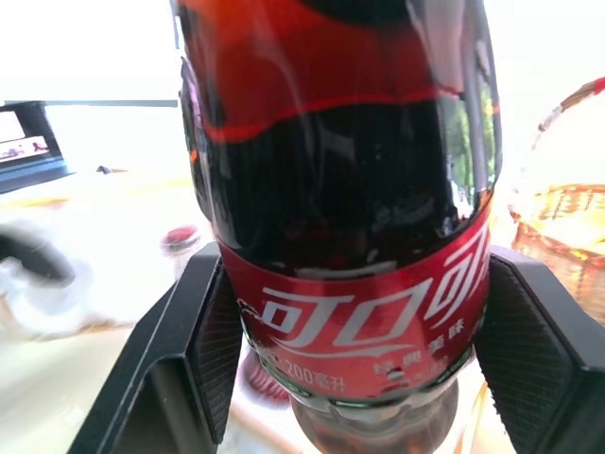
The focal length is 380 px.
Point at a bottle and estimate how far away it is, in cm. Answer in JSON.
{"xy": [357, 312], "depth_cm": 5.7}
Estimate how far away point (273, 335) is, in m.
0.064
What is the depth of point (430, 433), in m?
0.084
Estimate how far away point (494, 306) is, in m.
0.073
